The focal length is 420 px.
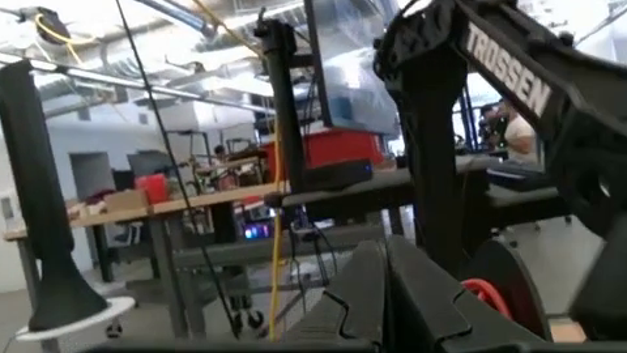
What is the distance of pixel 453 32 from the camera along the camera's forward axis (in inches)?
12.29

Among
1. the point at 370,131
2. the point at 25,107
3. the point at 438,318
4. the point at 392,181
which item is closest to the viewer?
the point at 438,318

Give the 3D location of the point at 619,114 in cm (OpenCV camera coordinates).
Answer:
(14.8, -3.0, 19.2)

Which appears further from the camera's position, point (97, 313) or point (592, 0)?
point (592, 0)

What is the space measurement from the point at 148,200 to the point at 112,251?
1.244 metres

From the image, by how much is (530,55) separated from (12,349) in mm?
4235

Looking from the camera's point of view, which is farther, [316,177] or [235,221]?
[235,221]

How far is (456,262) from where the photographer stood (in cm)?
44.0

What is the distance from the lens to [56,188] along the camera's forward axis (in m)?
1.689

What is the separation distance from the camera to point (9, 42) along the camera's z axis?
4.085 m

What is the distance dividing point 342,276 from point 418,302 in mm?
16

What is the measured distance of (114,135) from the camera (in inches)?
209.76

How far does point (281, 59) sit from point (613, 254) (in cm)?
93.0

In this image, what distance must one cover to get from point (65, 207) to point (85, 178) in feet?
12.757

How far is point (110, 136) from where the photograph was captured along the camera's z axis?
5312 millimetres

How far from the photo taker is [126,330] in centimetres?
356.0

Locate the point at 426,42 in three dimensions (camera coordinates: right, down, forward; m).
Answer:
(0.093, -0.110, 0.343)

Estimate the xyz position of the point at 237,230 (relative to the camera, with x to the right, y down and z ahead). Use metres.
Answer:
(-0.520, 0.376, 2.967)

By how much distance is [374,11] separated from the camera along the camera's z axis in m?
1.300

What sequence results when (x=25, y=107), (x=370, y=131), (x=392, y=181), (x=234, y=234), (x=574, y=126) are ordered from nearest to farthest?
(x=574, y=126) < (x=392, y=181) < (x=370, y=131) < (x=25, y=107) < (x=234, y=234)

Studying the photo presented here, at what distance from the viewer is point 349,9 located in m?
1.050

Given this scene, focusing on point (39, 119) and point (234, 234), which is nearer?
point (39, 119)

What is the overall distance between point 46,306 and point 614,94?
1.892 m
